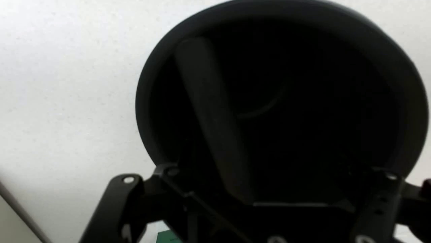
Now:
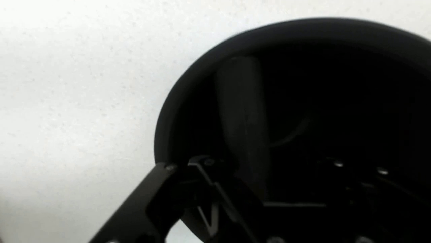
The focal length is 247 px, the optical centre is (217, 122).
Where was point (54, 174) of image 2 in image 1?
[69, 162]
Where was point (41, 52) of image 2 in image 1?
[36, 53]
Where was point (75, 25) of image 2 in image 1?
[61, 24]
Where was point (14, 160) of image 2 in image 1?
[33, 154]
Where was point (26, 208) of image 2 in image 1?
[51, 194]
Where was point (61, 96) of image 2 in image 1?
[61, 91]
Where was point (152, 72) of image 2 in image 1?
[138, 59]
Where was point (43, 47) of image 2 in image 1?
[37, 48]
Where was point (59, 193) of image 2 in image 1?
[76, 178]
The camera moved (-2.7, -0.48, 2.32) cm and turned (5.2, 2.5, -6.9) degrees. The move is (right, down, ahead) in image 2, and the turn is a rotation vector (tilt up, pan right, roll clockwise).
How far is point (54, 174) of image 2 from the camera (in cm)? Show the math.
Same point in image 1: (69, 162)
Lens distortion: small
Corrected for the turn = (69, 162) rotated by (-5.2, -2.5, 6.9) degrees = (46, 167)
Shift in x = 46 - 54 = -8 px, too small to triangulate
Depth ≈ 33.9 cm
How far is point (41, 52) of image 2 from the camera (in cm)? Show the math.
Same point in image 1: (36, 53)
Lens distortion: small
Corrected for the turn = (36, 53) rotated by (-5.2, -2.5, 6.9) degrees = (32, 53)
Shift in x = 32 - 41 = -9 px, too small to triangulate
Depth ≈ 27.3 cm
